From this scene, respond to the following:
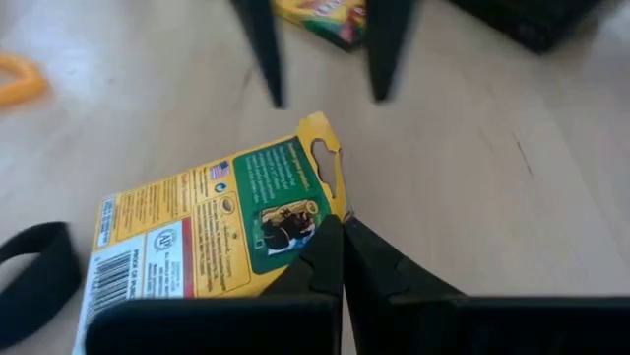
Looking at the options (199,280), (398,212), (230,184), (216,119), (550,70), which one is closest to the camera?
(199,280)

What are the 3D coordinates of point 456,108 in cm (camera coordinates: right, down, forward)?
(8.8, -4.1, 19.7)

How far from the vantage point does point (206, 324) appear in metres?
0.04

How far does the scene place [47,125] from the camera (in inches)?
7.27

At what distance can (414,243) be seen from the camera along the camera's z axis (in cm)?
14.9

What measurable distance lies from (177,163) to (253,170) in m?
0.06

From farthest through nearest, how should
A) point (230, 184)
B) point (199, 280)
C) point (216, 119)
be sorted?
point (216, 119) > point (230, 184) > point (199, 280)

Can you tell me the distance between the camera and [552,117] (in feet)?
0.64

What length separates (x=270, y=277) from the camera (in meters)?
0.11

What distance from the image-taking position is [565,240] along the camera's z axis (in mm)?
150

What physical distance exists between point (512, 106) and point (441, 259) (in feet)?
0.39

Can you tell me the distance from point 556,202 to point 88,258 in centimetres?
22.7

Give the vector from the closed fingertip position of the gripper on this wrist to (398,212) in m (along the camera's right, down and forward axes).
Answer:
(0.031, 0.000, 0.048)

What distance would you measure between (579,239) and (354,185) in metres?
0.11

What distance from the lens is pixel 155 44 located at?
0.747ft

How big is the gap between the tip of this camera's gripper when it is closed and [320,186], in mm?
23

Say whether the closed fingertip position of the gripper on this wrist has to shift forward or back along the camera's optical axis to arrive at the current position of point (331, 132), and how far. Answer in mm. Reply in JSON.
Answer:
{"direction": "forward", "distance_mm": 28}

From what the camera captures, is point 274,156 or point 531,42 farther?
point 531,42

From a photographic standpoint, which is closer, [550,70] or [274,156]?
[274,156]

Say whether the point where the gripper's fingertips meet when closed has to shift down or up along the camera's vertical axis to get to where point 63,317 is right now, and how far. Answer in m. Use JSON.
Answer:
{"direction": "down", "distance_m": 0.039}

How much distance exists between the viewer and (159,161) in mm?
172

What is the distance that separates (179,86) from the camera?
204mm

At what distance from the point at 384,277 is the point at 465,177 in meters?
0.12

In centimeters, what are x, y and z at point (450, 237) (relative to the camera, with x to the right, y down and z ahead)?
(6.4, 2.9, 15.0)

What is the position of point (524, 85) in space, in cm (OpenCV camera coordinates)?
(14.0, -6.0, 21.1)

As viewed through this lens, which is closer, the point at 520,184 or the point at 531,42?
the point at 520,184

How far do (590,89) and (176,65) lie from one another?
0.28 m
